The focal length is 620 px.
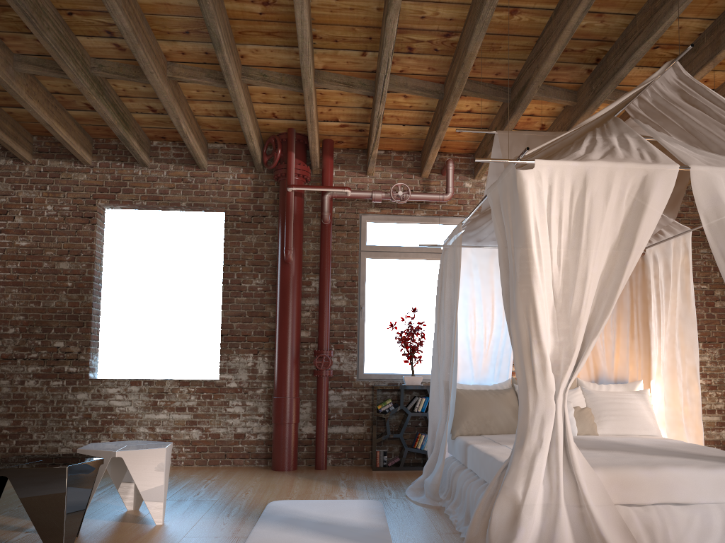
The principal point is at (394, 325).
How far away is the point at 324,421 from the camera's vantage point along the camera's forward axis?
6.26m

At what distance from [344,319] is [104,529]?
329 cm

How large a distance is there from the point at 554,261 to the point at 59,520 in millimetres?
2884

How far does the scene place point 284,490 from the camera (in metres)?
5.17

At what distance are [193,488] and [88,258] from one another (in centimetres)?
280

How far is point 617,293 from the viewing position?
10.4 ft

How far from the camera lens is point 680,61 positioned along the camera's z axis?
4873 millimetres

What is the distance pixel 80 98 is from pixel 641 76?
4.90 meters

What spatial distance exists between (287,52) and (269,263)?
230 centimetres

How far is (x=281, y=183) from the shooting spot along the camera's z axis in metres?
6.37

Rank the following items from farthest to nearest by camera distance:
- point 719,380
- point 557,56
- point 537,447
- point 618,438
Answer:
point 719,380, point 618,438, point 557,56, point 537,447

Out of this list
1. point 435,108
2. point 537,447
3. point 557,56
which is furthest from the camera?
point 435,108

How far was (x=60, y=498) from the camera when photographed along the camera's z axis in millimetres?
3229

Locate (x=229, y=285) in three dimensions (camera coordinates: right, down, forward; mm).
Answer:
(-1710, -419, 6512)

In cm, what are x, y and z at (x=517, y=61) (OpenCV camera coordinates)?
(98, -210, 498)

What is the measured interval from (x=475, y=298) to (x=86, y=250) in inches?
158

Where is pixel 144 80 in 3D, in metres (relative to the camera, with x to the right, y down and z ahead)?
(-2.04, -2.00, 5.09)

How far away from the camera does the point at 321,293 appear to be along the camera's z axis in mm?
6351

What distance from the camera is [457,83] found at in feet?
15.7

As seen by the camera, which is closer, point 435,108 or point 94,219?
point 435,108

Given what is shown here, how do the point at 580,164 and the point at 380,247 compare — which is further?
the point at 380,247

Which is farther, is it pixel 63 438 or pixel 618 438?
pixel 63 438

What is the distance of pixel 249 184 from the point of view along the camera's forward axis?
660 centimetres
